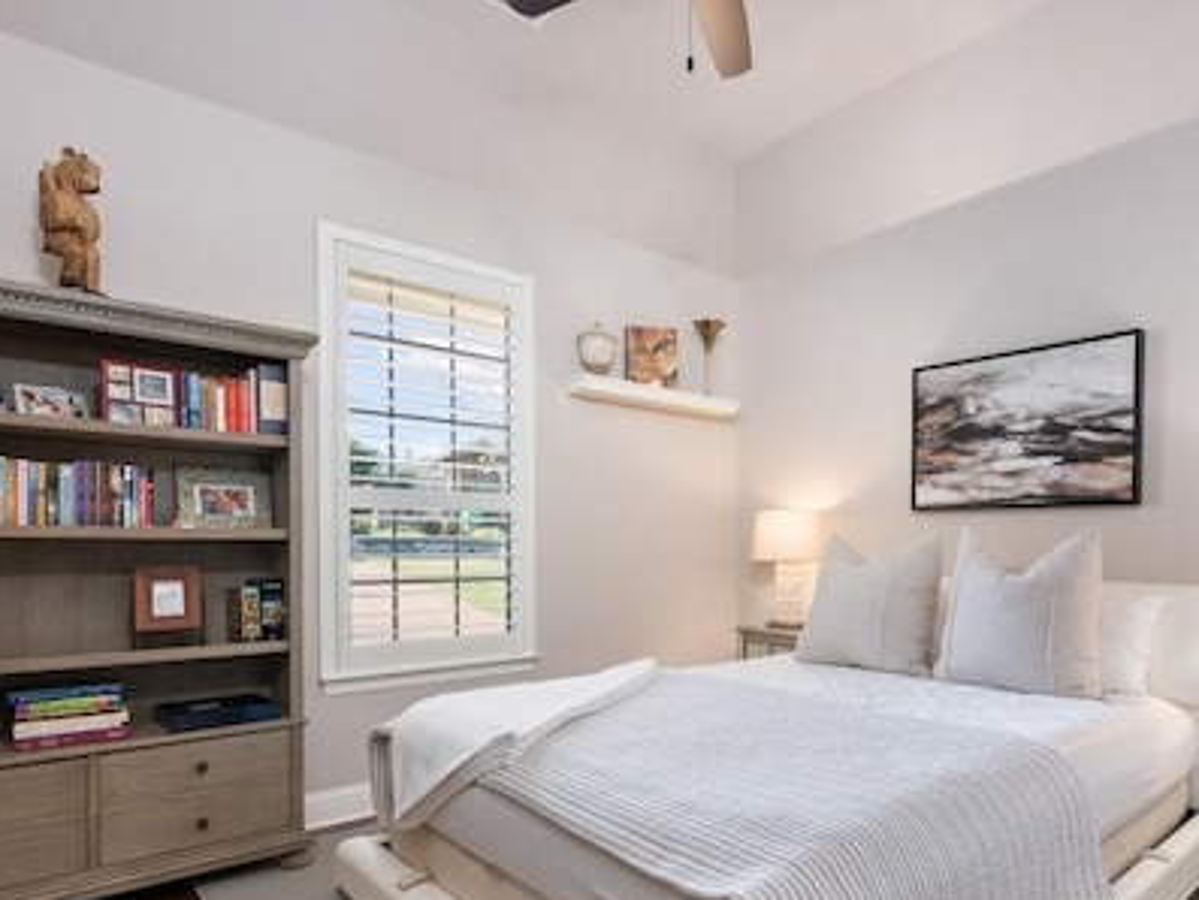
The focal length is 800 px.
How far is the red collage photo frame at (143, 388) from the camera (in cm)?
255.7
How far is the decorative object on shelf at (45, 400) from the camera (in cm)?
244.9
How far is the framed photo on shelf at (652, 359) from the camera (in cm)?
416.4
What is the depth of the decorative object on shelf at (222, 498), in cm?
278.8
